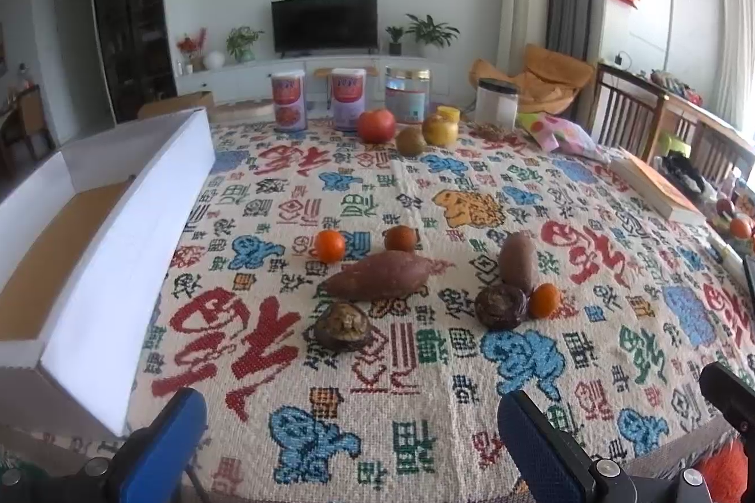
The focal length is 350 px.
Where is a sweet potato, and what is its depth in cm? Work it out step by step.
Pixel: (387, 275)
Endpoints: (325, 280), (431, 270)
Apparent span = sqrt((431 - 325)^2 + (280 - 270)^2) = 106 px
True span: about 9.0 cm
Distance = focal length * true span / apparent span = 350 * 9.0 / 106 = 29.7 cm
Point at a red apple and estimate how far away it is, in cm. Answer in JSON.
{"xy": [374, 125], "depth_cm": 54.7}
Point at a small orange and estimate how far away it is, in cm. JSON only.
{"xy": [546, 298], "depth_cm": 26.9}
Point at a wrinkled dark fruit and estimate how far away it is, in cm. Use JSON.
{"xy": [501, 306], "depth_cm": 26.8}
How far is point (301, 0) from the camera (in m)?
2.139
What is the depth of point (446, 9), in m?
2.153
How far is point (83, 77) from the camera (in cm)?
258.5
